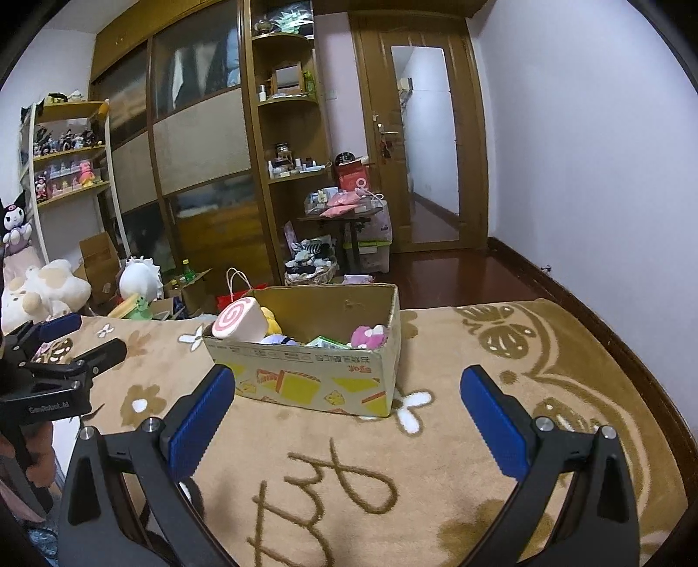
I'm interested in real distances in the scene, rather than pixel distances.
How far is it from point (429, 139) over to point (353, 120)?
57.0 cm
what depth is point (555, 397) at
24.9 cm
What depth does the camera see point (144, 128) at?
108.2 cm
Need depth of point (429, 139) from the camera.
169.4 cm
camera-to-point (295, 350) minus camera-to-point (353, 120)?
-133.6 cm
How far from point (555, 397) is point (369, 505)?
26.1 cm
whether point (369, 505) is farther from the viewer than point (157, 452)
Yep
